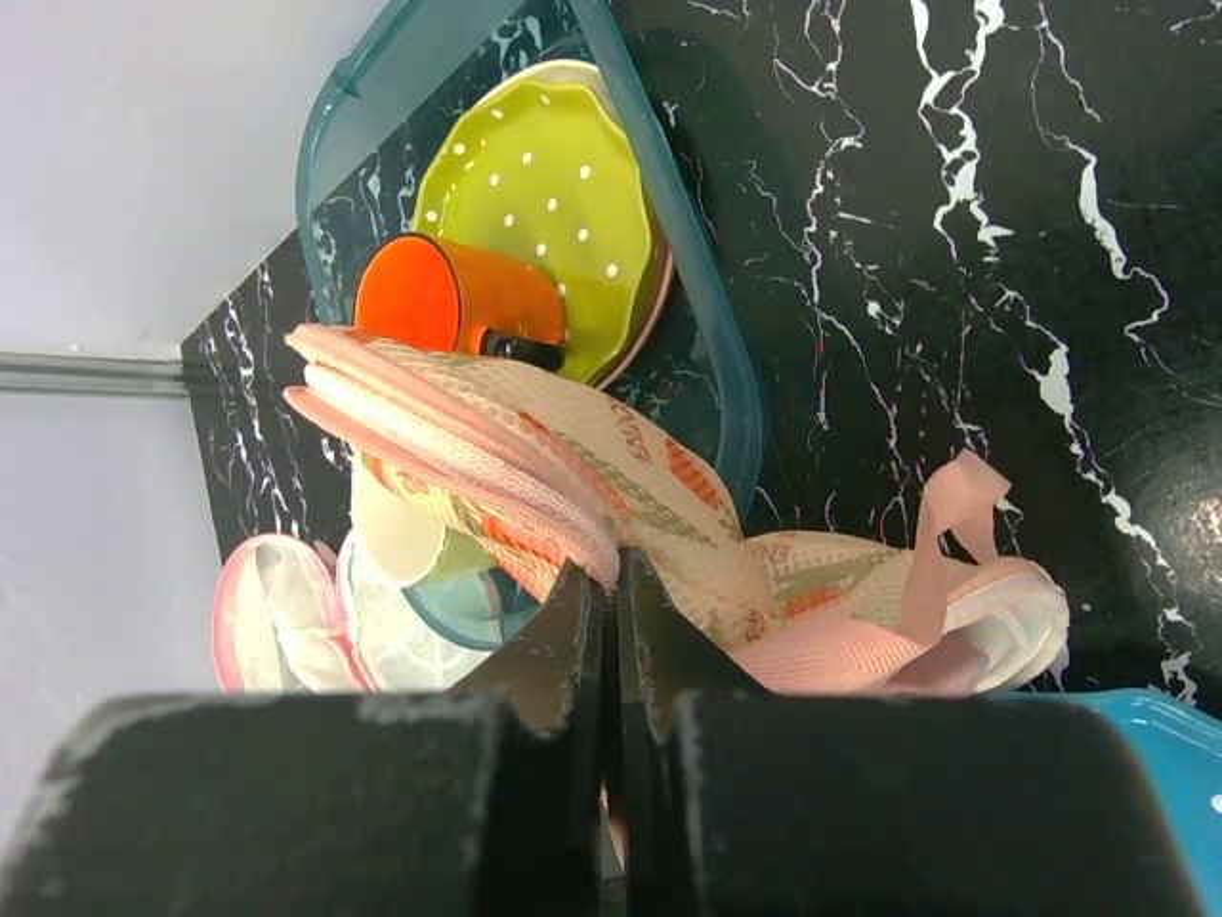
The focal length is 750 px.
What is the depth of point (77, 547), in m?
0.69
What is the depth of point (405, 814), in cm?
3.1
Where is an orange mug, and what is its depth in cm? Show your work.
Pixel: (434, 295)
Endpoints: (362, 277), (563, 324)
Span in pixels = √((563 − 362)² + (324 − 277)²) = 206 px
Real span ≈ 11.1 cm
Distance = focal length × real span ÷ span in pixels = 750 × 11.1 ÷ 206 = 40.4 cm
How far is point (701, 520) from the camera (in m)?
0.17
